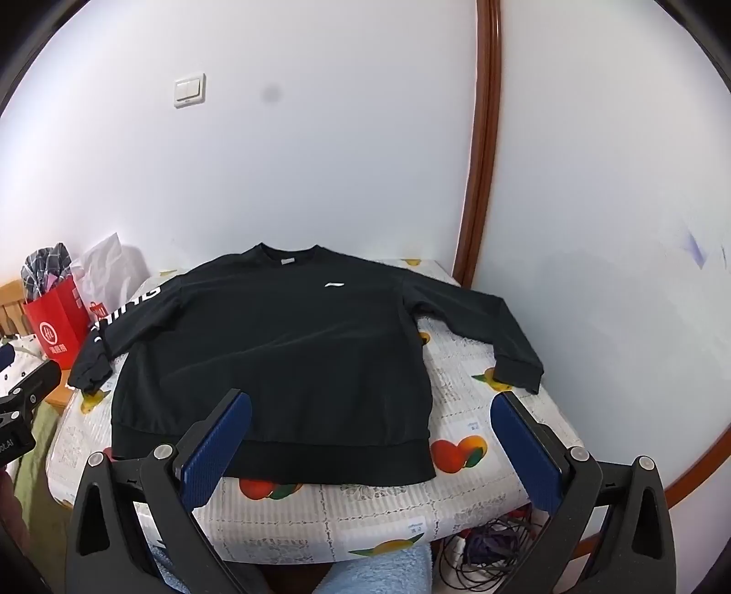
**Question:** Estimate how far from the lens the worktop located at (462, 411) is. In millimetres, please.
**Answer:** 387 millimetres

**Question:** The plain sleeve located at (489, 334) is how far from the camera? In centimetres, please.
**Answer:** 53.2 centimetres

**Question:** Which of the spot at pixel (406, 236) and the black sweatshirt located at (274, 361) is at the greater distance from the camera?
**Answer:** The spot at pixel (406, 236)

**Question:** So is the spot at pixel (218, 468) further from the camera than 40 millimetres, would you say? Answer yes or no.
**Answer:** Yes

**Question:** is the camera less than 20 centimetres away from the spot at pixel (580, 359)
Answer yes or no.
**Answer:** No

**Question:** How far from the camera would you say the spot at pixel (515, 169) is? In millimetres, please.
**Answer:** 591 millimetres

